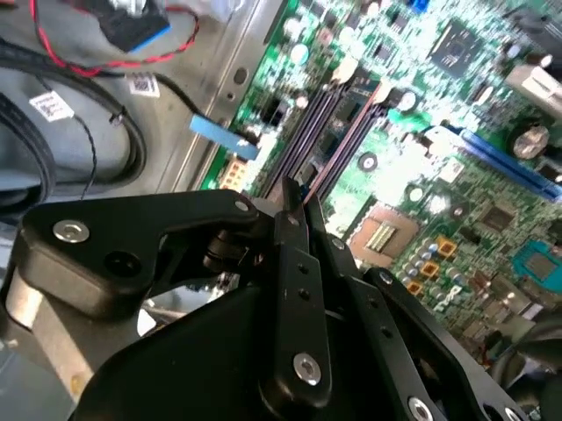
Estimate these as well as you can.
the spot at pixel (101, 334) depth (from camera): 6 cm.
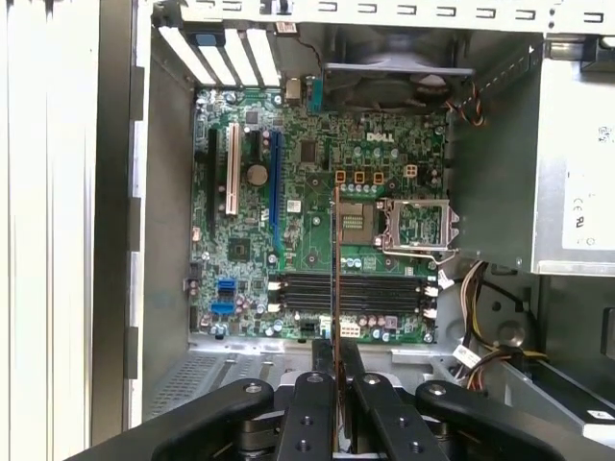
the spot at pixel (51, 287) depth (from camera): 39 cm.
